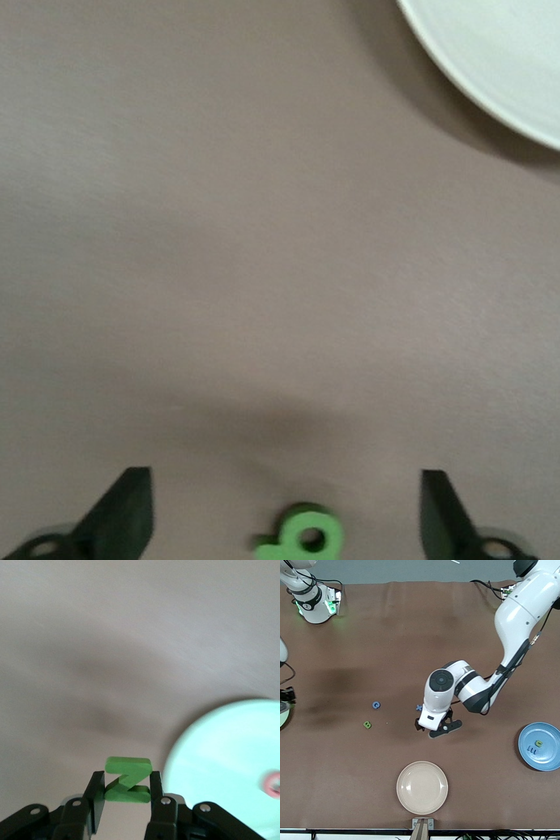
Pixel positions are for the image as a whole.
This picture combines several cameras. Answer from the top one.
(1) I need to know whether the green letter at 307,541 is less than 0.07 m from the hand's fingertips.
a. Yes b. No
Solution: a. Yes
